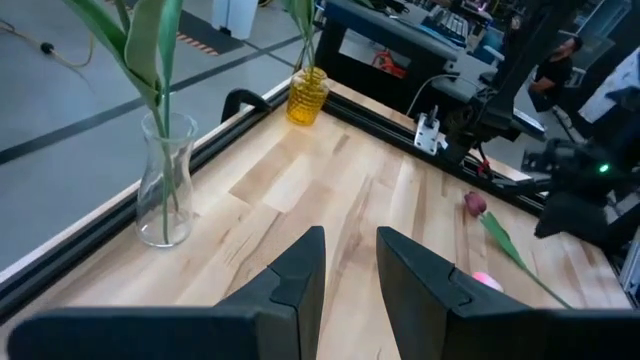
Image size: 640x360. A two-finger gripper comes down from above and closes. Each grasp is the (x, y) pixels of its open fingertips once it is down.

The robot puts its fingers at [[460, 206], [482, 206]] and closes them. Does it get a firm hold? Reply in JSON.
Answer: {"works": true}

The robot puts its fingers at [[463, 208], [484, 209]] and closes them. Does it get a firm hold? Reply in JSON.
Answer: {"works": true}

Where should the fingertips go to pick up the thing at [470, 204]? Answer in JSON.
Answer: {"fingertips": [[462, 195], [485, 217]]}

